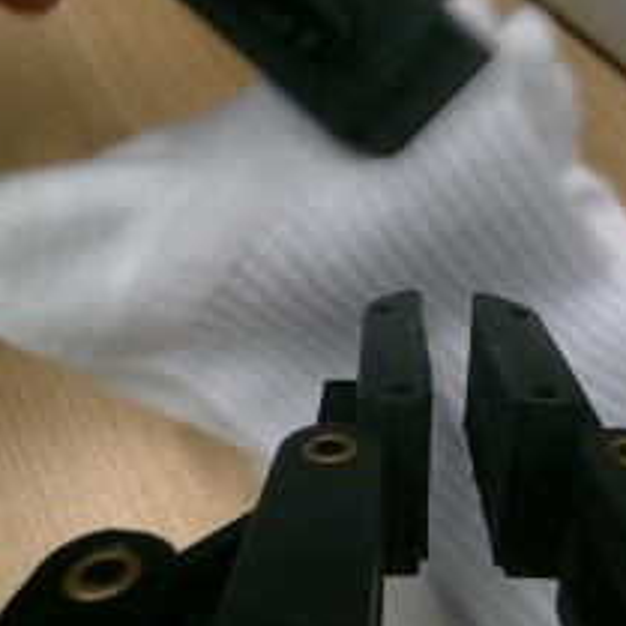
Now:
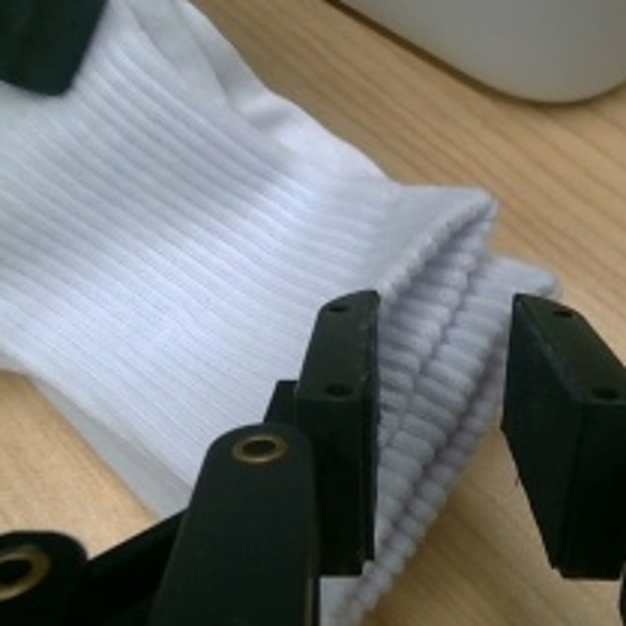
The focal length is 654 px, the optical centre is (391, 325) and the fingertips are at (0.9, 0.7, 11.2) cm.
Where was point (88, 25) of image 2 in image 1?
[457, 84]
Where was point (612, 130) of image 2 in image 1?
out of view
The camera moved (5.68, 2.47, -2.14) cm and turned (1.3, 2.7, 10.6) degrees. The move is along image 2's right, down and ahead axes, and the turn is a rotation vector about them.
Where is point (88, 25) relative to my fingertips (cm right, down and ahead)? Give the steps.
In image 1: (457, 84)
Lens distortion: small
With the camera's turn undone = (457, 84) rotated by (-1.3, -2.7, -10.6) degrees = (382, 96)
Shift in x = 382 - 88 = 294 px
Pixels from centre = 382 - 391 = -9 px
Depth = (focal length × move right - pixels from centre × move ahead) / shift = (654 × 5.68 - (-9) × (-2.14)) / 294 = (3714.72 - 19.26) / 294 = 3695.46 / 294 = 12.6 cm
Right of the camera = (x - centre x) × depth / focal length = (88 - 391) × 12.6 / 654 = -5.8 cm
Down from the camera = (y - centre y) × depth / focal length = (25 - 325) × 12.6 / 654 = -5.8 cm
Offset = (right, down, depth) - fingertips = (-5.8, -5.8, 12.6) - (0.9, 0.7, 11.2) = (-6.7, -6.5, 1.4) cm
Is that point where the fingertips would close? no
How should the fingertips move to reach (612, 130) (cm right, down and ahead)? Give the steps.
In image 1: out of view, so can't triangulate
Depth ≈ 17.1 cm
Right of the camera = (x - centre x) × depth / focal length = (612 - 391) × 17.1 / 654 = 5.8 cm
Down from the camera = (y - centre y) × depth / focal length = (130 - 325) × 17.1 / 654 = -5.1 cm
Offset = (right, down, depth) - fingertips = (5.8, -5.1, 17.1) - (0.9, 0.7, 11.2) = (4.9, -5.8, 5.9) cm
Is that point where the fingertips would close? no
